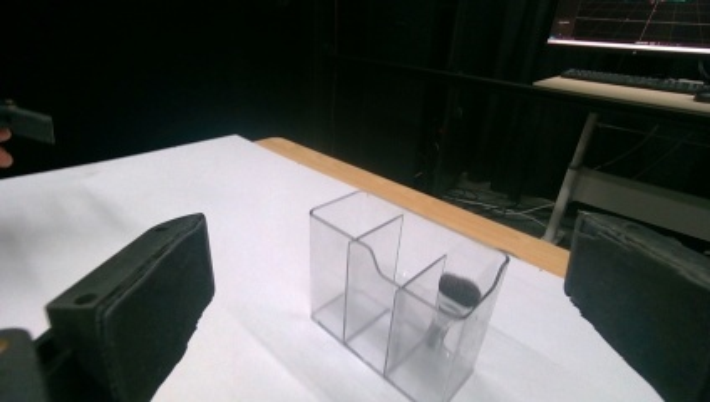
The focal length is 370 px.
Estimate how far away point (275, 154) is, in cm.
65.0
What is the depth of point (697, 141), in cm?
142.9
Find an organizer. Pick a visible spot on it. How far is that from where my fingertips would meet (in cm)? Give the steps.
Where the fingertips would meet: pixel (383, 222), depth ≈ 11.2 cm
Organizer: pixel (401, 272), depth ≈ 29.7 cm
Forward = object depth - fingertip depth = 29.7 - 11.2 = 18.5 cm
Right of the fingertips ≈ 2.9 cm
Down from the fingertips ≈ 5.2 cm
Straight-line distance = √(forward² + right² + down²) = √(18.5² + 2.9² + 5.2²) = 19.4 cm
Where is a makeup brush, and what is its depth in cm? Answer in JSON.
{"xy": [464, 288], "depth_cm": 25.3}
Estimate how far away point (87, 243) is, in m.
0.38
